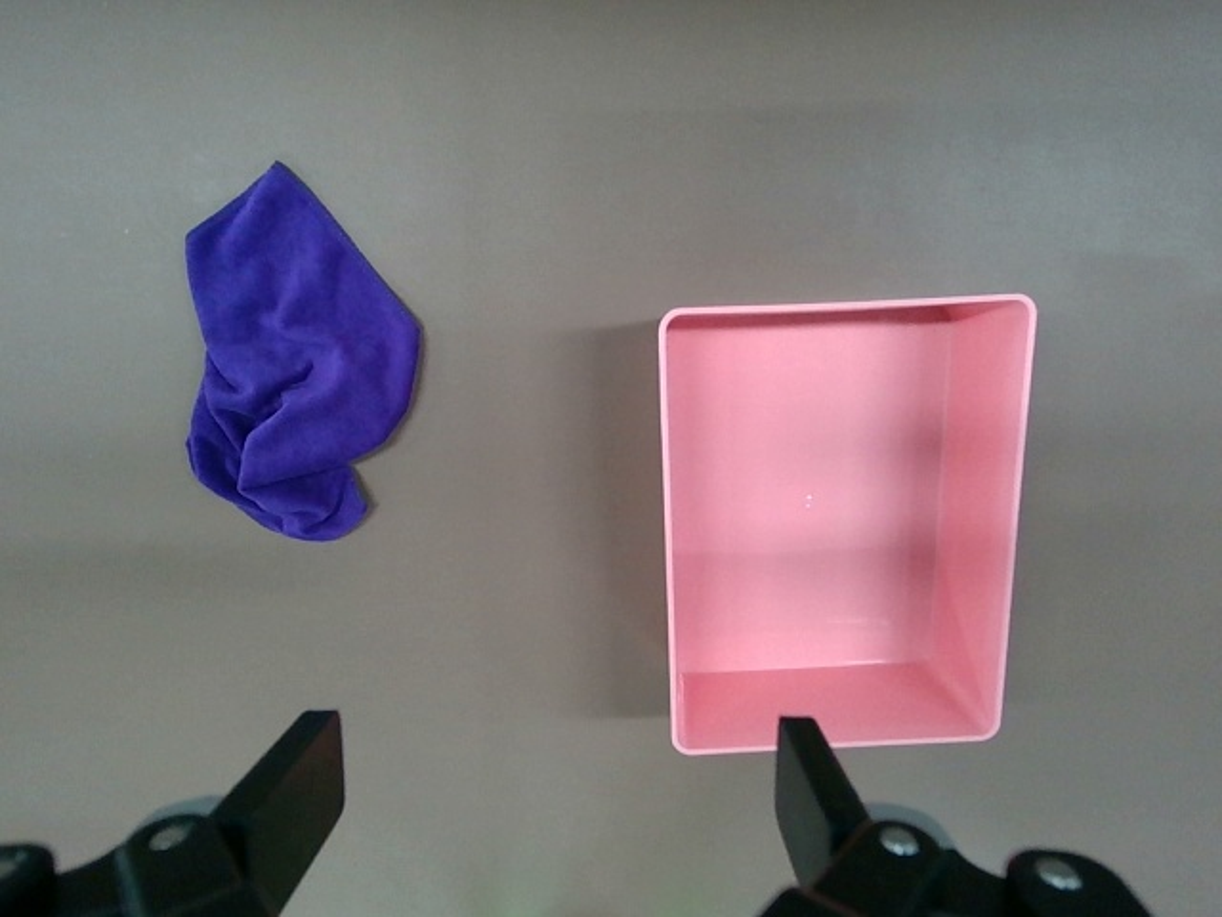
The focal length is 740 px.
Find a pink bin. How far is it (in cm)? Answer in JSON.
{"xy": [842, 438], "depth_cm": 58.2}
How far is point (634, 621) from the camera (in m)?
0.624
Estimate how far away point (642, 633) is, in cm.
62.6
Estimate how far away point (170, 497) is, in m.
0.600
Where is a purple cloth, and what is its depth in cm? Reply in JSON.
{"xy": [312, 342], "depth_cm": 56.3}
